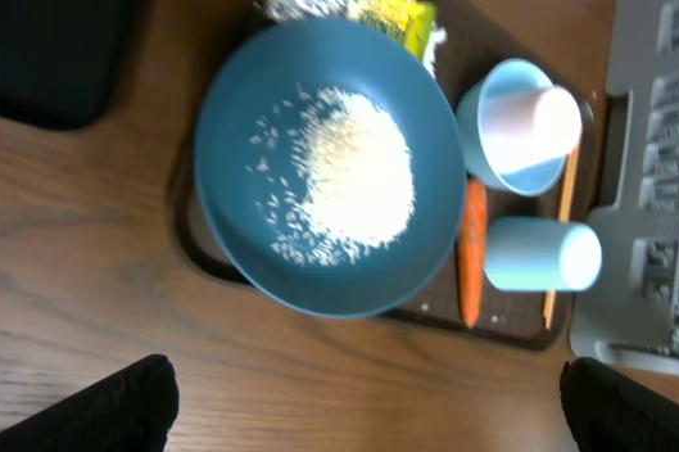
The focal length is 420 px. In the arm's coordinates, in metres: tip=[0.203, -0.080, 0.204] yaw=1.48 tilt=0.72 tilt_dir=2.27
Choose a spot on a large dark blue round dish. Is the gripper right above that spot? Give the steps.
Large dark blue round dish: at (312, 53)
Spot straight below the gripper: (199, 289)
Offset right in the image ≈ 0.068 m
Offset up in the image ≈ 0.168 m
Image right, in the arm's axes = (cos(yaw), sin(yaw)) = (cos(1.48), sin(1.48)) = (0.091, 0.996)
Image up, in the arm's axes = (-sin(yaw), cos(yaw)) = (-0.996, 0.091)
Move = offset right · image right + offset up · image up = 0.068 · (0.091, 0.996) + 0.168 · (-0.996, 0.091) = (-0.161, 0.083) m
Target = tip + move = (0.203, -0.080) + (-0.161, 0.083) = (0.042, 0.003) m
Length of the move = √((-0.161)² + 0.083²) = 0.181 m
Lined up (within 0.02 m)? 0.181 ≥ 0.02, so no
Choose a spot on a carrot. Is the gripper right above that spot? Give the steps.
Carrot: at (475, 213)
Spot straight below the gripper: (199, 289)
Offset right in the image ≈ 0.220 m
Offset up in the image ≈ 0.059 m
Image right, in the arm's axes = (cos(yaw), sin(yaw)) = (cos(1.48), sin(1.48)) = (0.091, 0.996)
Image up, in the arm's axes = (-sin(yaw), cos(yaw)) = (-0.996, 0.091)
Move = offset right · image right + offset up · image up = 0.220 · (0.091, 0.996) + 0.059 · (-0.996, 0.091) = (-0.039, 0.224) m
Target = tip + move = (0.203, -0.080) + (-0.039, 0.224) = (0.164, 0.144) m
Length of the move = √((-0.039)² + 0.224²) = 0.227 m
Lined up (within 0.02 m)? 0.227 ≥ 0.02, so no
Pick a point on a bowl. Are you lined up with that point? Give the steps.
Bowl: at (515, 76)
Spot straight below the gripper: (199, 289)
Offset right in the image ≈ 0.253 m
Offset up in the image ≈ 0.184 m
Image right, in the arm's axes = (cos(yaw), sin(yaw)) = (cos(1.48), sin(1.48)) = (0.091, 0.996)
Image up, in the arm's axes = (-sin(yaw), cos(yaw)) = (-0.996, 0.091)
Move = offset right · image right + offset up · image up = 0.253 · (0.091, 0.996) + 0.184 · (-0.996, 0.091) = (-0.160, 0.269) m
Target = tip + move = (0.203, -0.080) + (-0.160, 0.269) = (0.043, 0.189) m
Length of the move = √((-0.160)² + 0.269²) = 0.313 m
Lined up (within 0.02 m)? 0.313 ≥ 0.02, so no
